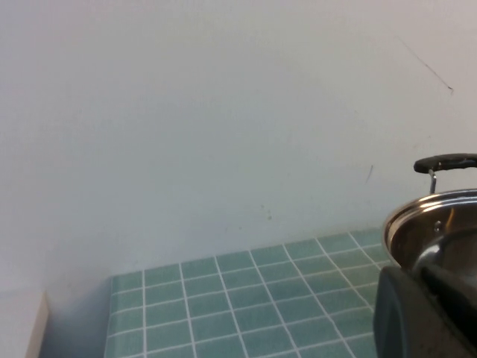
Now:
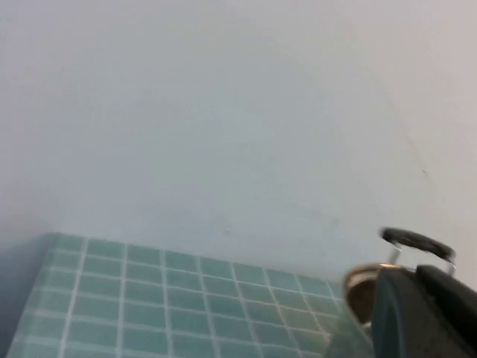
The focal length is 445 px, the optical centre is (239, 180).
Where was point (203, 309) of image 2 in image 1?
[267, 300]
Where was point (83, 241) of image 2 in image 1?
[141, 274]
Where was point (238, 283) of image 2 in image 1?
[294, 261]
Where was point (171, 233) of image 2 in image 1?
[215, 238]
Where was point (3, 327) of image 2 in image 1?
out of view
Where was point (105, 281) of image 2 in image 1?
[169, 306]
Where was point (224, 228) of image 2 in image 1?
[263, 215]
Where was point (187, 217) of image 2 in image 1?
[224, 218]
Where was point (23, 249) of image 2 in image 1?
[92, 302]
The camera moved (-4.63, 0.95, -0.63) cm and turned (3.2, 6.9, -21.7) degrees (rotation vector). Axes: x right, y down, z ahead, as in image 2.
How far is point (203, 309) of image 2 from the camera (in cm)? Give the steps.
In image 1: (267, 300)
Lens distortion: small
Without the rotation = (267, 300) rotated by (-3.2, -6.9, 21.7) degrees = (162, 319)
Disparity in x = 162 − 203 = -41 px
Pixels from centre = 162 − 239 = -77 px
Depth = (focal length × move right − pixels from centre × move ahead) ÷ disparity = (445 × (-4.63) − (-77) × (-0.63)) ÷ (-41) = (-2060.35 − 48.51) ÷ (-41) = -2108.86 ÷ (-41) = 51.4 cm
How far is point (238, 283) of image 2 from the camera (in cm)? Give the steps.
In image 1: (294, 261)
Lens distortion: small
Without the rotation = (294, 261) rotated by (-3.2, -6.9, 21.7) degrees = (203, 291)
Disparity in x = 203 − 238 = -35 px
Pixels from centre = 203 − 239 = -36 px
Depth = (focal length × move right − pixels from centre × move ahead) ÷ disparity = (445 × (-4.63) − (-36) × (-0.63)) ÷ (-35) = (-2060.35 − 22.68) ÷ (-35) = -2083.03 ÷ (-35) = 59.5 cm
